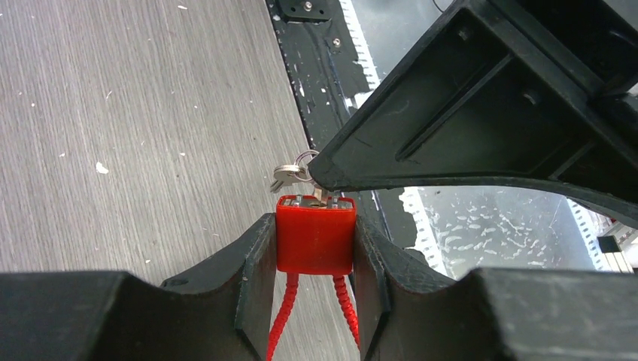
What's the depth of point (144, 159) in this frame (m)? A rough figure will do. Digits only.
0.28
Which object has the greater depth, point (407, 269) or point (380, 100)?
point (380, 100)
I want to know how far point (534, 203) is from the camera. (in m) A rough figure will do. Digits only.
0.51
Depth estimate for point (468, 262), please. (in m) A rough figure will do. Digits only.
0.41
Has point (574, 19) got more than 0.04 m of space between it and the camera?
yes
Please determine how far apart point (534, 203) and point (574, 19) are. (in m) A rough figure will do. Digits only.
0.51
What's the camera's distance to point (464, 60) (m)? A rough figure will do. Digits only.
0.10
